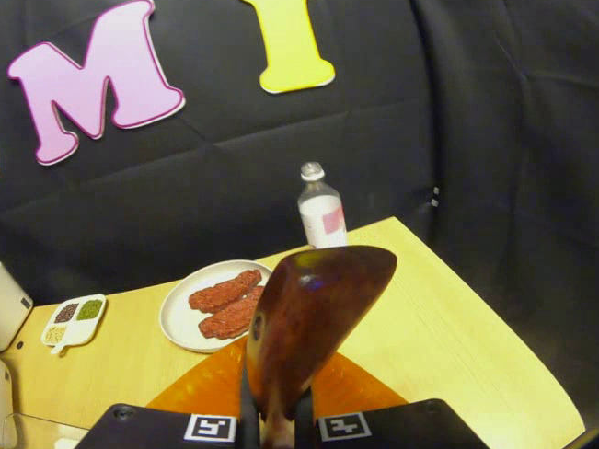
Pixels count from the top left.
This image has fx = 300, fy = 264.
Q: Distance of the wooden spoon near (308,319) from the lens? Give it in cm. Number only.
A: 7
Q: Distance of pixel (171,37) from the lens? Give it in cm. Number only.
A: 41
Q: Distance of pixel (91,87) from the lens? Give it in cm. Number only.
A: 40
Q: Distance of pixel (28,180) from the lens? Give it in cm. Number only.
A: 43
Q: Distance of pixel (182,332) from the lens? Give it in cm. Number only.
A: 40
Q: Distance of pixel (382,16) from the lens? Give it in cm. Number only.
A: 50
